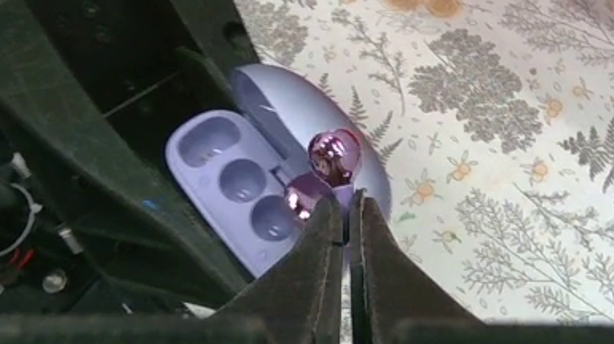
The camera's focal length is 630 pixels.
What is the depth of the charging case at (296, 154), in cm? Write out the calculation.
Physical span ≈ 4.7 cm
Opposite edges: (212, 225), (345, 115)
Span in the image = sqrt((345 - 212)^2 + (225 - 115)^2) = 173 px
Depth = focal length * physical span / span in the image = 630 * 4.7 / 173 = 17.1 cm
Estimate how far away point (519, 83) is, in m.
0.541
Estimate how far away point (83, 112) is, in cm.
17.5
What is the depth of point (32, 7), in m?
0.181
